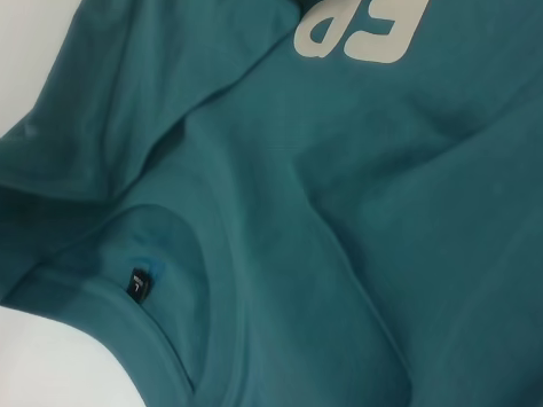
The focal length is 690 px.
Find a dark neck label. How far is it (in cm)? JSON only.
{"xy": [135, 282], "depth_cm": 36.6}
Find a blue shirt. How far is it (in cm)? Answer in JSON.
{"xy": [383, 232], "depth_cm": 27.1}
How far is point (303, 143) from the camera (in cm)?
31.2
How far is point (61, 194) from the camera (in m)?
0.387
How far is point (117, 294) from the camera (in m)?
0.372
